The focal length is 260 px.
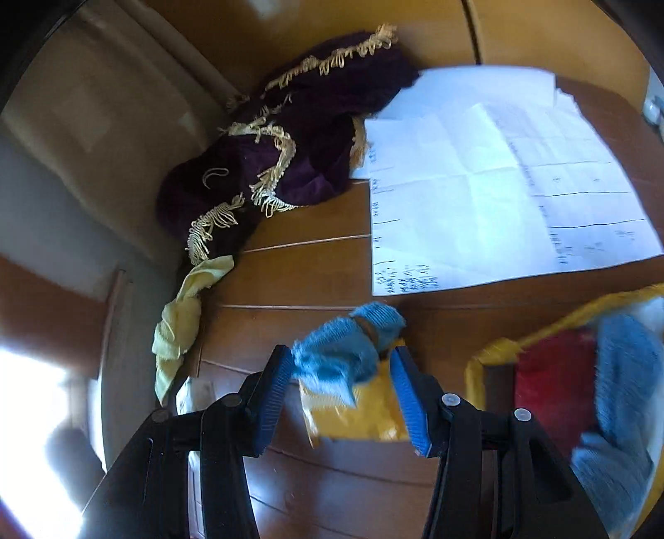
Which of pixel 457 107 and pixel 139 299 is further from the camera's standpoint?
pixel 139 299

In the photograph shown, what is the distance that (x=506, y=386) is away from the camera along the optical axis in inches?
4.83

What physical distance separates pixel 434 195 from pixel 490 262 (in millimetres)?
77

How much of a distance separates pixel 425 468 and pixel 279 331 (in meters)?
0.163

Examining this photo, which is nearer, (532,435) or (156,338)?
(532,435)

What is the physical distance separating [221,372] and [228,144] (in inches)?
10.37

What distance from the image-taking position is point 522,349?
0.326 feet

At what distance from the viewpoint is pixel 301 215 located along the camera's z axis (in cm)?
25.4

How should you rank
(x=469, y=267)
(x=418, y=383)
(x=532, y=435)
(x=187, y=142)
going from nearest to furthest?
(x=532, y=435)
(x=418, y=383)
(x=469, y=267)
(x=187, y=142)

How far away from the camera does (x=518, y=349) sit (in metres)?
0.099

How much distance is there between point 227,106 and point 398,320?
428 mm

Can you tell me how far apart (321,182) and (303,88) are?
0.487 ft

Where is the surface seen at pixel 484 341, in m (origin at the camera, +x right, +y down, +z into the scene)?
(0.098, 0.038, 0.148)

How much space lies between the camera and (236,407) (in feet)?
0.238

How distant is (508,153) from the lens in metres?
0.174

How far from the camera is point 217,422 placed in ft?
0.210

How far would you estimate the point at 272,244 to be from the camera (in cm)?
25.7

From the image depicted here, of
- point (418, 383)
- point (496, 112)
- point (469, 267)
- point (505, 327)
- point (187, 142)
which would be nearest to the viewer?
point (418, 383)

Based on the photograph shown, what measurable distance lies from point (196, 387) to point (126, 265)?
0.231 metres

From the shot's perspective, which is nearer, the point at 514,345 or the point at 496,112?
the point at 514,345

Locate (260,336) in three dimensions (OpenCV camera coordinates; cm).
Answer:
(-7.1, 4.8, 22.4)

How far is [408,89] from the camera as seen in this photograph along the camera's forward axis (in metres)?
0.260

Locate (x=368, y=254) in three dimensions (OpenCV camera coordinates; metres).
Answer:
(0.025, -0.024, 0.207)
